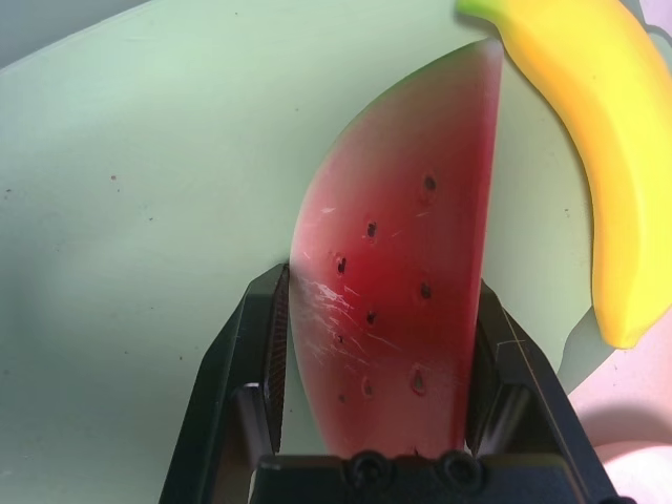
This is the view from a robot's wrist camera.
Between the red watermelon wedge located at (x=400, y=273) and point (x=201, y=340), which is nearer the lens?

The red watermelon wedge located at (x=400, y=273)

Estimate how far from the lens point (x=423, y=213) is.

3.5 in

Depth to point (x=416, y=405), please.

3.8 in

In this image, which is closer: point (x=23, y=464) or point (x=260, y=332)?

Point (x=260, y=332)

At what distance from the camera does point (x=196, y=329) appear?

5.1 in

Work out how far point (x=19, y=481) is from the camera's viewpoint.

4.6 in

